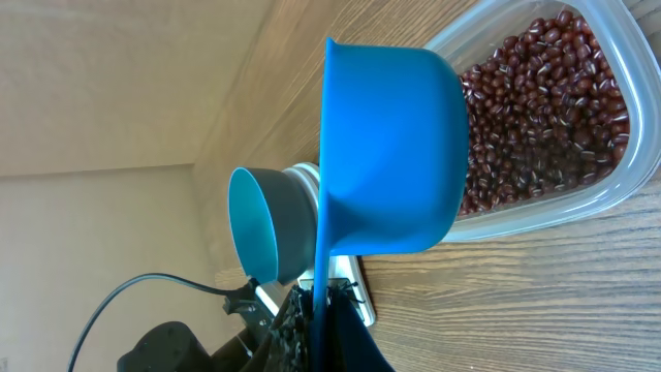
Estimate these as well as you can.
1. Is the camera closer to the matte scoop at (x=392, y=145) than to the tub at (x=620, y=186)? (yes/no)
yes
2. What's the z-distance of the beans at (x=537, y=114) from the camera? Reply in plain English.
The photo places the beans at (x=537, y=114) at a depth of 19 cm.
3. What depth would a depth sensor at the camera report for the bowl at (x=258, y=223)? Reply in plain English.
The z-distance from the camera to the bowl at (x=258, y=223) is 50 cm.
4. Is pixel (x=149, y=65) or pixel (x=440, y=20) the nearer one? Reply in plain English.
Out of pixel (x=149, y=65) and pixel (x=440, y=20), closest to the camera is pixel (x=440, y=20).
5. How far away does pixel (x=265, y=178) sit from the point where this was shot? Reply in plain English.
The range from the camera to pixel (x=265, y=178) is 39 cm.
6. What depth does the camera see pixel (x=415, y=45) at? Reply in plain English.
The camera depth at pixel (x=415, y=45) is 30 cm.
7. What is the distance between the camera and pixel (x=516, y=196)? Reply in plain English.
The distance between the camera and pixel (x=516, y=196) comes out to 20 cm.
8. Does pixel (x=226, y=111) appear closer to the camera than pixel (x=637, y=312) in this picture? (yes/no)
no
